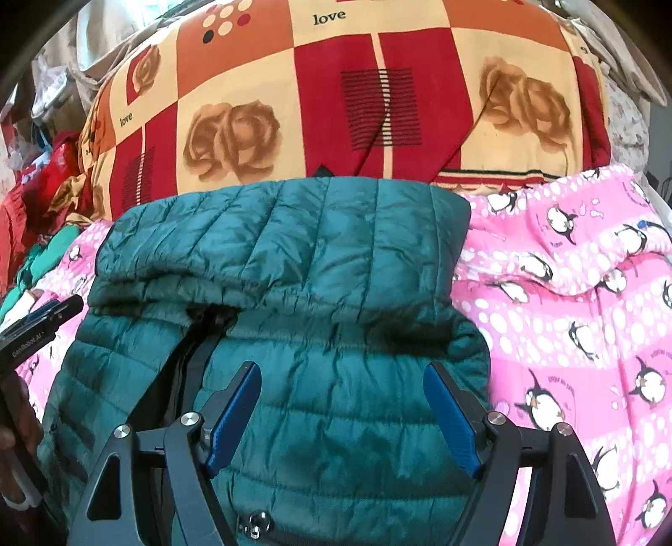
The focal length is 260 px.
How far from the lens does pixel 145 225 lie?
243mm

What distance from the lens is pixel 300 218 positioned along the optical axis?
221 millimetres

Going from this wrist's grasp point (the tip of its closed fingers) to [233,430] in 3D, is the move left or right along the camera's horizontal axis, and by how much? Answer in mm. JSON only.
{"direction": "left", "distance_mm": 37}

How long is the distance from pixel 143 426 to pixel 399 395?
182 millimetres

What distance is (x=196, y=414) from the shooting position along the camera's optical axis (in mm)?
71

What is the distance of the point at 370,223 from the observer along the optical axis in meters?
0.209

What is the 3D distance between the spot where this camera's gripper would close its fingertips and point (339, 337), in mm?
54

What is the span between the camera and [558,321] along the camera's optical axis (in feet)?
0.667

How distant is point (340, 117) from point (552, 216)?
33.2cm

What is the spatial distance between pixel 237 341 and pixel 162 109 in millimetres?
546

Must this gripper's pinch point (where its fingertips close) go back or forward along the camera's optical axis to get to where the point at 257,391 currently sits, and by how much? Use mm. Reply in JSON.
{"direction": "back", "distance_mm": 24}

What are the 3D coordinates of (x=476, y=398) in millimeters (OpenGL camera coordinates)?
(51, -37, -81)

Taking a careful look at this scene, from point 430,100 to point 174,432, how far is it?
439mm

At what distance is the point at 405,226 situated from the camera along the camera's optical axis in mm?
203

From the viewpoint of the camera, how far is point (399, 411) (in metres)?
0.140

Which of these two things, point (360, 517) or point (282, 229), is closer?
point (360, 517)

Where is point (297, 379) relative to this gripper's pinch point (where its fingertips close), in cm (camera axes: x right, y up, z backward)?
(-2.8, -1.6, -3.1)

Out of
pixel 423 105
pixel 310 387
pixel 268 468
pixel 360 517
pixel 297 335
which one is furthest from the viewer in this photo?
pixel 423 105

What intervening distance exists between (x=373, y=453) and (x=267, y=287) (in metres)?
0.130

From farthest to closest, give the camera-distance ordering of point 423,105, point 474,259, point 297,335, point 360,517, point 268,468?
point 423,105 > point 474,259 > point 297,335 > point 268,468 > point 360,517

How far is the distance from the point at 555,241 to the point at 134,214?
1.803ft

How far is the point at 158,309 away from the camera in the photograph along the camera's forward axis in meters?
0.212

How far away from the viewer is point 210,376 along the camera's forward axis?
0.163m

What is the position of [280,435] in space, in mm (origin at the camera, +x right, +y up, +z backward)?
(-34, -81, -135)

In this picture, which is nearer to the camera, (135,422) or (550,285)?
(135,422)

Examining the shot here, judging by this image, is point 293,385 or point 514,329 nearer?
point 293,385

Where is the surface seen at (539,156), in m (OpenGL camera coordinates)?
(0.314, 0.219, -0.266)
